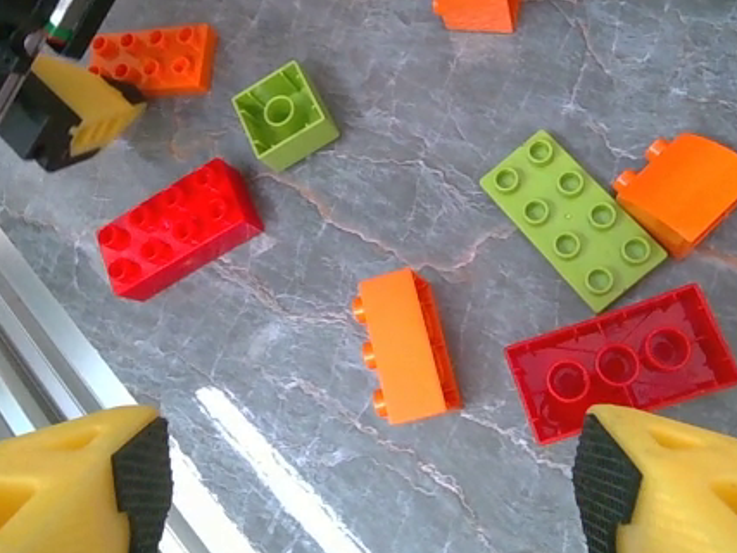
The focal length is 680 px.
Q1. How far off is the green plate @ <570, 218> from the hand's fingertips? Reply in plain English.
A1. 16.2 cm.

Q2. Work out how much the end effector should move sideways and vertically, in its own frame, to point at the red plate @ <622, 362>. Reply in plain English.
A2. To line the gripper up with the red plate @ <622, 362> in its own frame, it should move 7.9 cm right and 7.0 cm down.

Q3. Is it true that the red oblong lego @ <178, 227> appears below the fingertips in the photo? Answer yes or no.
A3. No.

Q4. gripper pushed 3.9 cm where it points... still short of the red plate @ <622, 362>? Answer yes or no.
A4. yes

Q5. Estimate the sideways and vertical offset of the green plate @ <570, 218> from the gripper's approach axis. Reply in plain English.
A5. Aligning the claw with the green plate @ <570, 218> in gripper coordinates takes 7.0 cm right and 4.3 cm down.

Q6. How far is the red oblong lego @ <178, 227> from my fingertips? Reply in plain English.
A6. The red oblong lego @ <178, 227> is 19.7 cm away.

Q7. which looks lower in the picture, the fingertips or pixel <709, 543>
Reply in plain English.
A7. Pixel <709, 543> is lower in the picture.

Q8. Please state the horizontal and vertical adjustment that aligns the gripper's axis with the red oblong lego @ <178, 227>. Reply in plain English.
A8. In the end effector's frame, pointing the fingers straight at the red oblong lego @ <178, 227> calls for a shift of 7.8 cm left and 6.3 cm down.

